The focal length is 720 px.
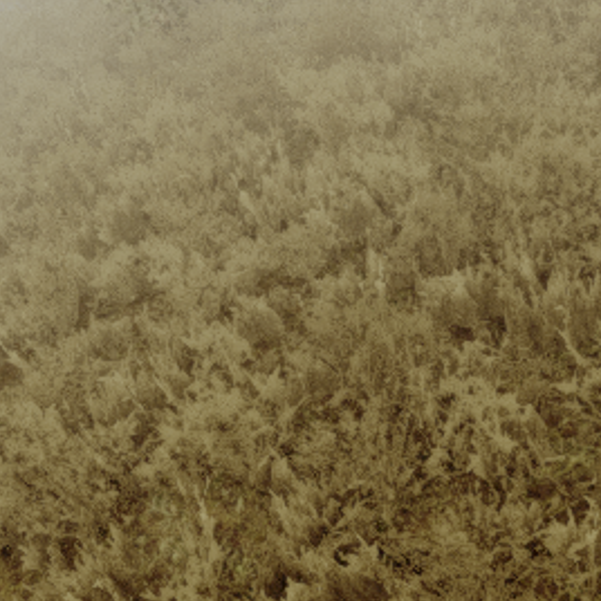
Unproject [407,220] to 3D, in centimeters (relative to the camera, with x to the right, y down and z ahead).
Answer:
(61, -49, 431)

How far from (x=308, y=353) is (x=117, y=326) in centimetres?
139

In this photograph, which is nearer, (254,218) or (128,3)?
(254,218)

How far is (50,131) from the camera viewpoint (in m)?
6.99

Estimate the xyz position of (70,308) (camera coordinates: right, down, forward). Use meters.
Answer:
(-1.57, 0.04, 4.75)

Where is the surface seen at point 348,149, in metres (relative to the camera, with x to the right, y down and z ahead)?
(0.32, -1.07, 4.97)

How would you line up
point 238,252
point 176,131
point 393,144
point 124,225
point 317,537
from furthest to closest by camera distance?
1. point 176,131
2. point 124,225
3. point 393,144
4. point 238,252
5. point 317,537

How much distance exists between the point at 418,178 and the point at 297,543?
232 cm

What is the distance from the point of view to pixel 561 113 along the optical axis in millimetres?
4649

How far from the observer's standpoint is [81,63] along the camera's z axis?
8683 mm

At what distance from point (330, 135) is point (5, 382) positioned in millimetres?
2961

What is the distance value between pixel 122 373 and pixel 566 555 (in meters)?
2.46

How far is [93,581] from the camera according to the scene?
3109 millimetres

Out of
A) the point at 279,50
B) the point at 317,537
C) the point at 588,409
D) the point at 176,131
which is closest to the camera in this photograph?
the point at 317,537

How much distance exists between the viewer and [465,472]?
132 inches

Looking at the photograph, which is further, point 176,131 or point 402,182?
point 176,131

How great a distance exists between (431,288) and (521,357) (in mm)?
555

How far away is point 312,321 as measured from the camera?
11.3ft

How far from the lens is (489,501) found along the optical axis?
9.76 ft

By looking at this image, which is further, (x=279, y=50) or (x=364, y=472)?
(x=279, y=50)

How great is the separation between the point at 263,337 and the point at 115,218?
6.03 feet

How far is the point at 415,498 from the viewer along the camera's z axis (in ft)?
11.0

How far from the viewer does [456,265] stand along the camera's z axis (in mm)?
4060
